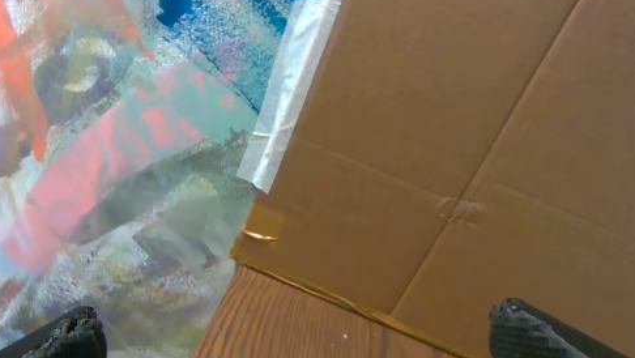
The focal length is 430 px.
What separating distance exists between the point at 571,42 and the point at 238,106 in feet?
1.097

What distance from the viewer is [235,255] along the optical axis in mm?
532

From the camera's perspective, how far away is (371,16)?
1.364ft

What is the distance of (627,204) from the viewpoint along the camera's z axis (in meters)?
0.451

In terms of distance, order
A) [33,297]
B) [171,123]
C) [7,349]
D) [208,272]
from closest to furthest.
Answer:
1. [7,349]
2. [171,123]
3. [208,272]
4. [33,297]

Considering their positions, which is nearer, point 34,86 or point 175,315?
point 34,86

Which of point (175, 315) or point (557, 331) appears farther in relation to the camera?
point (175, 315)

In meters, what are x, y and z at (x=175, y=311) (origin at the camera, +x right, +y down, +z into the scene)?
(-0.200, 0.187, 0.586)

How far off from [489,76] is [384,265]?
23.8 cm

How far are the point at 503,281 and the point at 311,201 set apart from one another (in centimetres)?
23.8

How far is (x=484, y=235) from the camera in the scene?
0.482 metres

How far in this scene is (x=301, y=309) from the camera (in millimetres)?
497

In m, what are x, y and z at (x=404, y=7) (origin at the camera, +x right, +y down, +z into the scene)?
(0.082, -0.164, 0.409)

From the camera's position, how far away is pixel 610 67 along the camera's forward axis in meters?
0.408

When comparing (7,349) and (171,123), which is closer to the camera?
(7,349)

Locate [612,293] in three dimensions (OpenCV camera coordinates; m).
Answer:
(0.326, 0.127, 0.488)

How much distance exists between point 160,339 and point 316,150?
1.238ft

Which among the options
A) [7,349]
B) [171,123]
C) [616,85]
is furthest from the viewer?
[171,123]

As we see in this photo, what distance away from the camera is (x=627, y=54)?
0.402 m

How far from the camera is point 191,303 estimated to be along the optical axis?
1.896 feet

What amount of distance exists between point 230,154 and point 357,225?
169 mm

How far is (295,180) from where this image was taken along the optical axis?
486mm

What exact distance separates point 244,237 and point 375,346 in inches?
7.88
